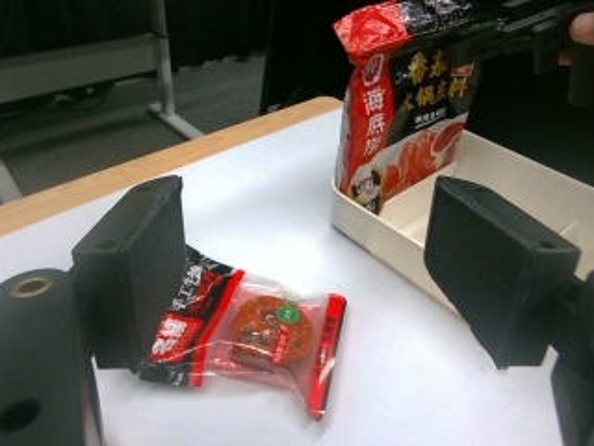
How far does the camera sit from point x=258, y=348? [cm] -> ~27.5 cm.
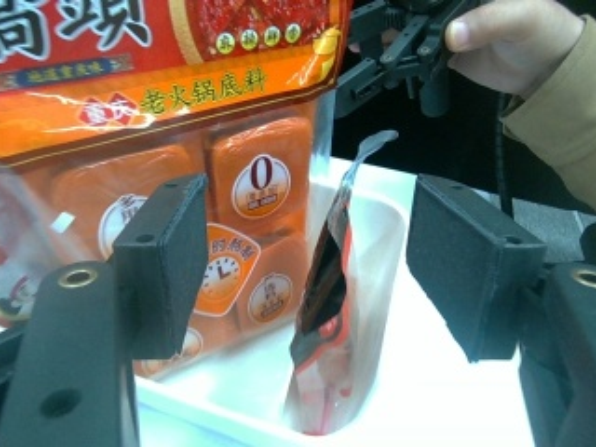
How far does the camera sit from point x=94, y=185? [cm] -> ~16.4 cm.
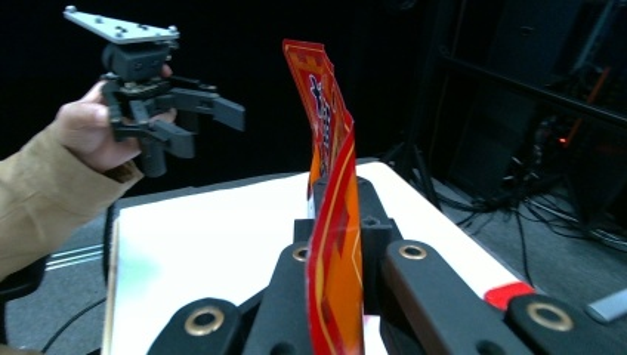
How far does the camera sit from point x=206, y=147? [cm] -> ~131.0 cm.
